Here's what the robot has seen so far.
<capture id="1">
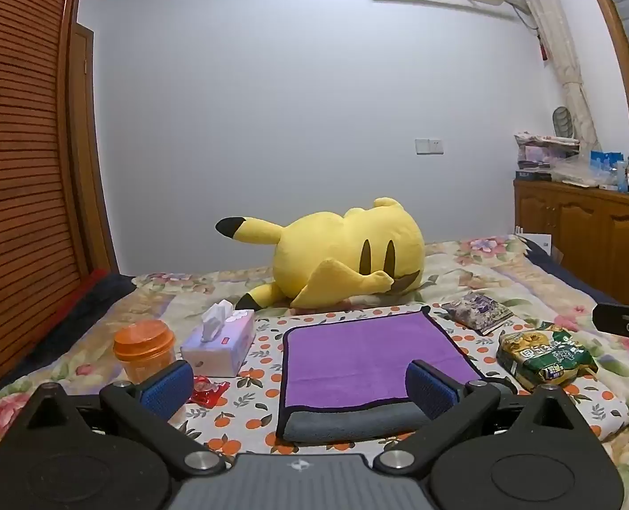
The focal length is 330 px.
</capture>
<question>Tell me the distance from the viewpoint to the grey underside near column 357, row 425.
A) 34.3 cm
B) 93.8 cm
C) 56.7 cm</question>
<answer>A)</answer>
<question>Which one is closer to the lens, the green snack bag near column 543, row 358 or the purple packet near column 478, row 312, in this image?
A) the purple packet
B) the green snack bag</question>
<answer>B)</answer>
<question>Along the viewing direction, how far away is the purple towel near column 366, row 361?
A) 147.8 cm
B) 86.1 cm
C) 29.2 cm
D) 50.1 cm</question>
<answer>D)</answer>
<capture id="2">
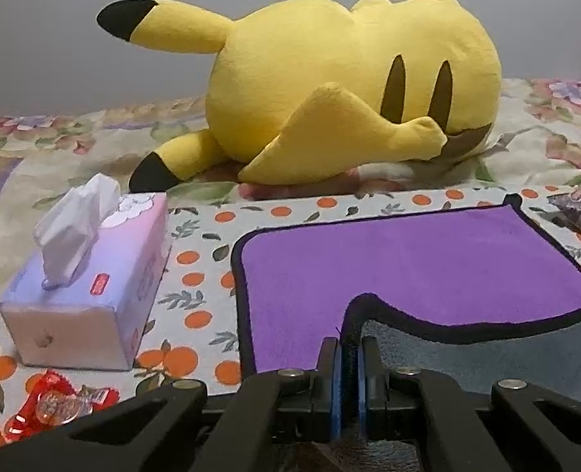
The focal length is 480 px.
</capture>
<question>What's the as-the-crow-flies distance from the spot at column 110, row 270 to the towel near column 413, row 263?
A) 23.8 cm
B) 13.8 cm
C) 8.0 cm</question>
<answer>A)</answer>
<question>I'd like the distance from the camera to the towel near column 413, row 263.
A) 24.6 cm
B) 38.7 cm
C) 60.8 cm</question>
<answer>B)</answer>
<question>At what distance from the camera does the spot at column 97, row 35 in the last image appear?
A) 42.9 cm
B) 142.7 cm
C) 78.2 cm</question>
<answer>B)</answer>
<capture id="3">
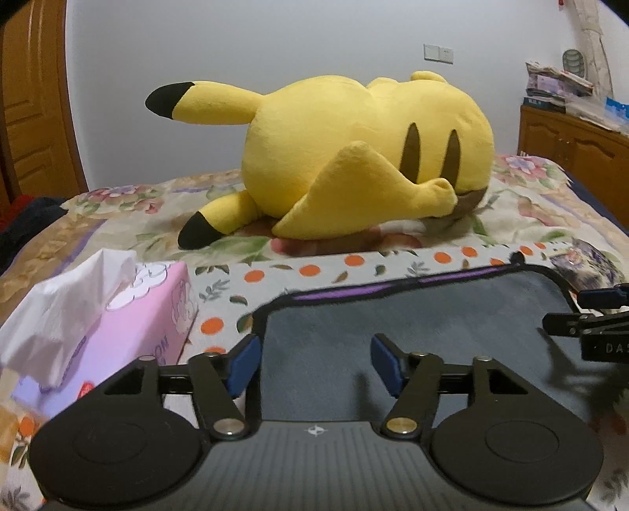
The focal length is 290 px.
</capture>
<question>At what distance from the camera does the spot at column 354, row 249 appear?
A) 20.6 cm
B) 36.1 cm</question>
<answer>B)</answer>
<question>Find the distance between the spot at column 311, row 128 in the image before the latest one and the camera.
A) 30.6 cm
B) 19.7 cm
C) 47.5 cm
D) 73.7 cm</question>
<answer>C)</answer>
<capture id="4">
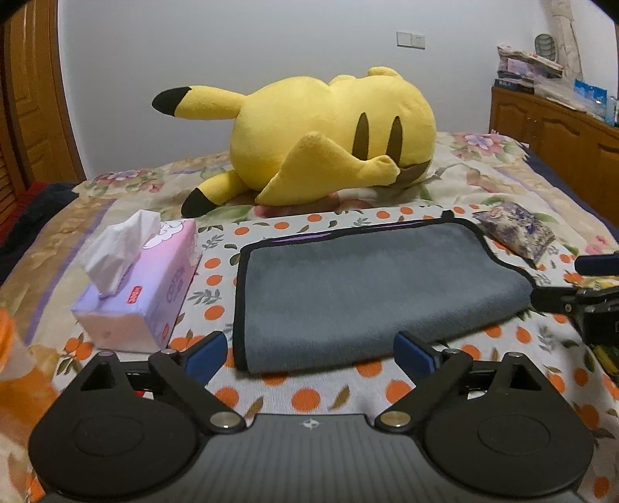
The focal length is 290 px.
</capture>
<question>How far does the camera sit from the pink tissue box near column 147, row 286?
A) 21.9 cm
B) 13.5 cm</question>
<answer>A)</answer>
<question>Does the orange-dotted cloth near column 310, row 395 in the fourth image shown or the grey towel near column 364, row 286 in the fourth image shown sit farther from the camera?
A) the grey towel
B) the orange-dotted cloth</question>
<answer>A)</answer>
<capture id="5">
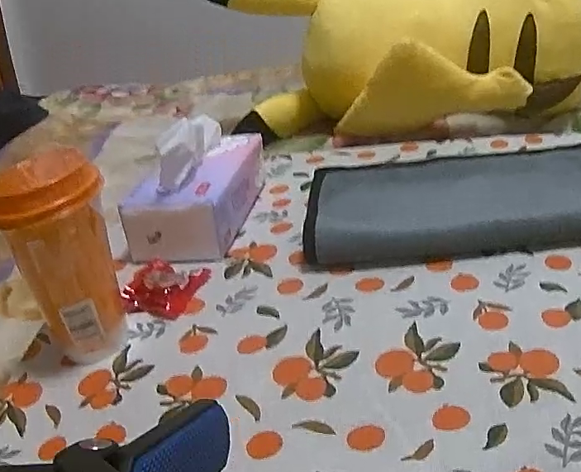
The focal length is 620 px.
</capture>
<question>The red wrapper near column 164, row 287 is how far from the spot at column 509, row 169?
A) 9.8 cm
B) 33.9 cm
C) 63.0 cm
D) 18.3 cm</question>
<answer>B)</answer>
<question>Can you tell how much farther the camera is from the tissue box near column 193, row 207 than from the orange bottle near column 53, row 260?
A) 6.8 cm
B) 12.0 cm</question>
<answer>B)</answer>
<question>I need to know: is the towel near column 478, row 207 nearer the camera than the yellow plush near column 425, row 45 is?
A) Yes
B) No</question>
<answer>A)</answer>
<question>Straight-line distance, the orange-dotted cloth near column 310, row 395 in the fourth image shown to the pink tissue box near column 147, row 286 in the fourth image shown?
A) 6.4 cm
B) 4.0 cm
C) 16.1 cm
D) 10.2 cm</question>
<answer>C)</answer>
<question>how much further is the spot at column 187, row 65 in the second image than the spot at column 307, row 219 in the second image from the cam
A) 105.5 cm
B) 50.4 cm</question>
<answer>A)</answer>
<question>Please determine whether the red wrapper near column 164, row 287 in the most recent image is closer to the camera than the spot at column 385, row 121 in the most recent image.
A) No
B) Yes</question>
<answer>B)</answer>
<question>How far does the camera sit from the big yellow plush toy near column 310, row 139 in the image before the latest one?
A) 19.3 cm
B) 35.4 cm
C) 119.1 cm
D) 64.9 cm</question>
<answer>B)</answer>
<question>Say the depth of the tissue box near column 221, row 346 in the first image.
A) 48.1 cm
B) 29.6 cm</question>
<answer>A)</answer>
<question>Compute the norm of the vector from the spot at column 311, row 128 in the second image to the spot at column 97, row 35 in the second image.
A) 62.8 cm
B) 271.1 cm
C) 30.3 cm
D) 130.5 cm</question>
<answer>D)</answer>
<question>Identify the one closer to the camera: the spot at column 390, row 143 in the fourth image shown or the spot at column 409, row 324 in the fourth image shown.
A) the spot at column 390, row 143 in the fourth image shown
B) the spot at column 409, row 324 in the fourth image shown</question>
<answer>B)</answer>
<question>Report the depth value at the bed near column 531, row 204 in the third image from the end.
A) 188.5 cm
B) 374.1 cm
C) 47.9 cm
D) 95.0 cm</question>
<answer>C)</answer>
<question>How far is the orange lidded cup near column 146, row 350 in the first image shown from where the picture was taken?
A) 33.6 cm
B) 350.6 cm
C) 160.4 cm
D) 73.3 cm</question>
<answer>A)</answer>
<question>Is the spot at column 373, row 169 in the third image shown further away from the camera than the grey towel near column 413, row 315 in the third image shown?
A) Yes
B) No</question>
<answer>A)</answer>
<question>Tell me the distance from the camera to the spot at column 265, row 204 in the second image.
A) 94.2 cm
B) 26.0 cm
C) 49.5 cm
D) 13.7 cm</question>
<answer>C)</answer>
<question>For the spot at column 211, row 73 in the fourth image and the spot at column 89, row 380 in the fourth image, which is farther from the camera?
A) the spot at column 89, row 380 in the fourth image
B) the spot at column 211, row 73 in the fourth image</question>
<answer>B)</answer>
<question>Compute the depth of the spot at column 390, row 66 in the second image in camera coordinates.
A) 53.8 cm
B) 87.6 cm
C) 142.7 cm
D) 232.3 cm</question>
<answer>A)</answer>
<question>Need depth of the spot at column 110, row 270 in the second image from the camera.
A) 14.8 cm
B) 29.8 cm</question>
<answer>B)</answer>
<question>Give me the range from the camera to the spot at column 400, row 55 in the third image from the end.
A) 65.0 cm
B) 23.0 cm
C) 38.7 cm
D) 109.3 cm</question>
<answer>D)</answer>
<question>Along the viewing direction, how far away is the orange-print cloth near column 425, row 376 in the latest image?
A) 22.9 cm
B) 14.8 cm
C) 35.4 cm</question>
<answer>C)</answer>
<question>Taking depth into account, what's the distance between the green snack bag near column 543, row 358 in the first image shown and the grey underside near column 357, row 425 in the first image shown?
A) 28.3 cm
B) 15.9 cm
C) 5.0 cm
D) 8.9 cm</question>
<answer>A)</answer>
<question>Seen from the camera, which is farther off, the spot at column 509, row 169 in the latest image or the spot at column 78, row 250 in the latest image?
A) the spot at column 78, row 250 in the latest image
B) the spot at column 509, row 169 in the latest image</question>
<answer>B)</answer>
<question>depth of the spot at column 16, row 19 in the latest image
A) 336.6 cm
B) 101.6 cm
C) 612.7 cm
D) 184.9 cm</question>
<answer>D)</answer>
